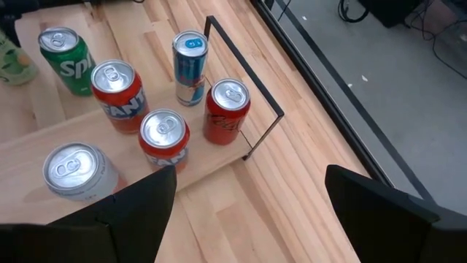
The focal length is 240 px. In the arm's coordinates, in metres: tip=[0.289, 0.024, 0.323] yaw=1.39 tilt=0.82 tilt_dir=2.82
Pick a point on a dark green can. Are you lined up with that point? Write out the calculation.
Dark green can: pixel (66, 52)
Going straight down, the gripper lands at: (207, 227)
Offset right in the picture ~ -0.244 m
Offset up in the picture ~ 0.242 m
Picture right, in the arm's axes = (cos(yaw), sin(yaw)) = (cos(1.39), sin(1.39)) = (0.180, 0.984)
Picture up, in the arm's axes = (-sin(yaw), cos(yaw)) = (-0.984, 0.180)
Move = offset right * picture right + offset up * picture up = -0.244 * (0.180, 0.984) + 0.242 * (-0.984, 0.180) = (-0.282, -0.197) m
Goal = tip + move = (0.289, 0.024) + (-0.282, -0.197) = (0.007, -0.173) m
Length of the move = sqrt((-0.282)**2 + (-0.197)**2) = 0.344 m
Lined up (within 0.02 m)? 0.344 >= 0.02, so no
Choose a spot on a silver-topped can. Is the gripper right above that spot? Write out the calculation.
Silver-topped can: pixel (82, 177)
Going straight down, the gripper lands at: (207, 227)
Offset right in the picture ~ -0.150 m
Offset up in the picture ~ 0.036 m
Picture right, in the arm's axes = (cos(yaw), sin(yaw)) = (cos(1.39), sin(1.39)) = (0.180, 0.984)
Picture up, in the arm's axes = (-sin(yaw), cos(yaw)) = (-0.984, 0.180)
Move = offset right * picture right + offset up * picture up = -0.150 * (0.180, 0.984) + 0.036 * (-0.984, 0.180) = (-0.062, -0.141) m
Goal = tip + move = (0.289, 0.024) + (-0.062, -0.141) = (0.227, -0.117) m
Length of the move = sqrt((-0.062)**2 + (-0.141)**2) = 0.154 m
Lined up (within 0.02 m)? 0.154 >= 0.02, so no
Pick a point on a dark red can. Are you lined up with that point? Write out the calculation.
Dark red can: pixel (228, 97)
Going straight down, the gripper lands at: (207, 227)
Offset right in the picture ~ 0.011 m
Offset up in the picture ~ 0.159 m
Picture right, in the arm's axes = (cos(yaw), sin(yaw)) = (cos(1.39), sin(1.39)) = (0.180, 0.984)
Picture up, in the arm's axes = (-sin(yaw), cos(yaw)) = (-0.984, 0.180)
Move = offset right * picture right + offset up * picture up = 0.011 * (0.180, 0.984) + 0.159 * (-0.984, 0.180) = (-0.154, 0.039) m
Goal = tip + move = (0.289, 0.024) + (-0.154, 0.039) = (0.135, 0.063) m
Length of the move = sqrt((-0.154)**2 + 0.039**2) = 0.159 m
Lined up (within 0.02 m)? 0.159 >= 0.02, so no
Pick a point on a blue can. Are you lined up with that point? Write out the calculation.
Blue can: pixel (190, 40)
Going straight down, the gripper lands at: (207, 227)
Offset right in the picture ~ -0.049 m
Offset up in the picture ~ 0.246 m
Picture right, in the arm's axes = (cos(yaw), sin(yaw)) = (cos(1.39), sin(1.39)) = (0.180, 0.984)
Picture up, in the arm's axes = (-sin(yaw), cos(yaw)) = (-0.984, 0.180)
Move = offset right * picture right + offset up * picture up = -0.049 * (0.180, 0.984) + 0.246 * (-0.984, 0.180) = (-0.251, -0.004) m
Goal = tip + move = (0.289, 0.024) + (-0.251, -0.004) = (0.038, 0.020) m
Length of the move = sqrt((-0.251)**2 + (-0.004)**2) = 0.251 m
Lined up (within 0.02 m)? 0.251 >= 0.02, so no
